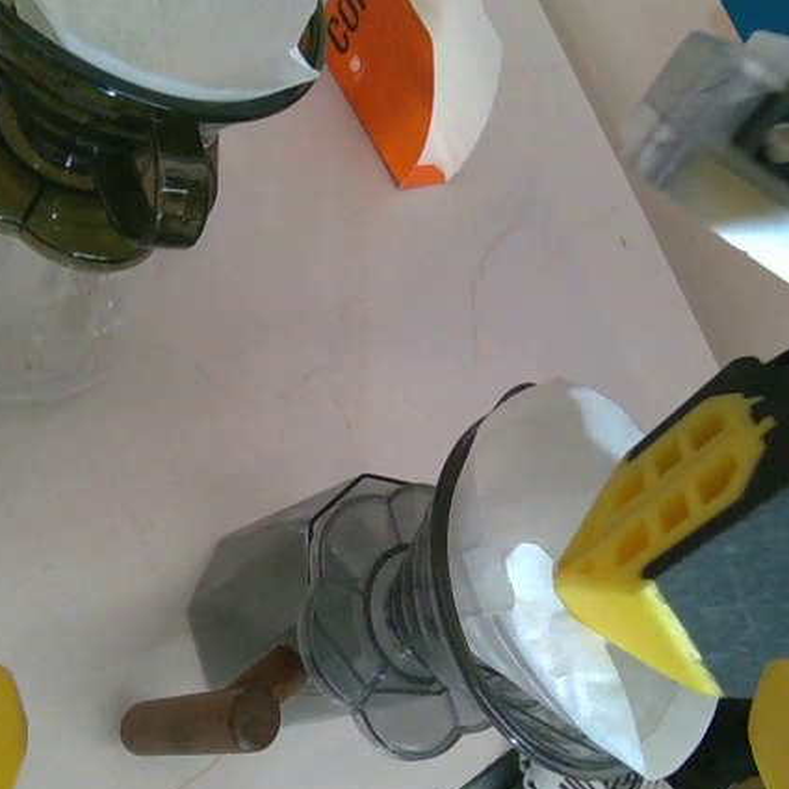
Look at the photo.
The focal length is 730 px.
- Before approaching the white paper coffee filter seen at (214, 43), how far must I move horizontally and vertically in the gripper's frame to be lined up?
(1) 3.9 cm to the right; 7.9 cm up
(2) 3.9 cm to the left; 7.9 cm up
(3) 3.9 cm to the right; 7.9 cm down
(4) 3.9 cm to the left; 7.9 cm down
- (2) 3.9 cm to the left; 7.9 cm up
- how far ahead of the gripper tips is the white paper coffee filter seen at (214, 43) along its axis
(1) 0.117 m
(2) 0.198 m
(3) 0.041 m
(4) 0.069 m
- (1) 0.117 m
